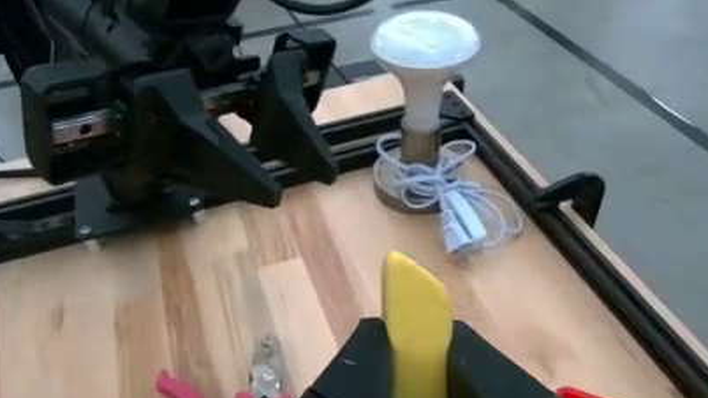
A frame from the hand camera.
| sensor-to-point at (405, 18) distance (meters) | 0.53 |
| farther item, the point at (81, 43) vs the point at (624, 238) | point at (624, 238) |
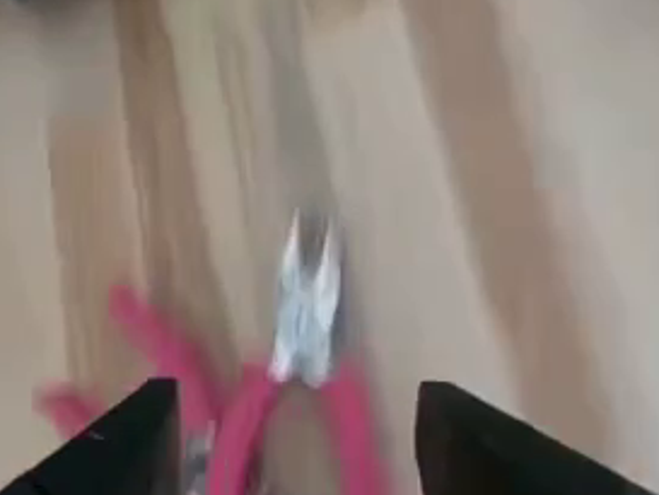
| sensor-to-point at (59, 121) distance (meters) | 0.37 |
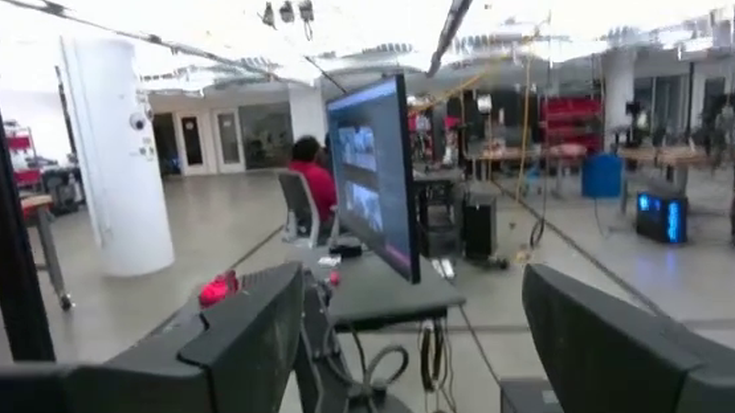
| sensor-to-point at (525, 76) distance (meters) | 5.21 |
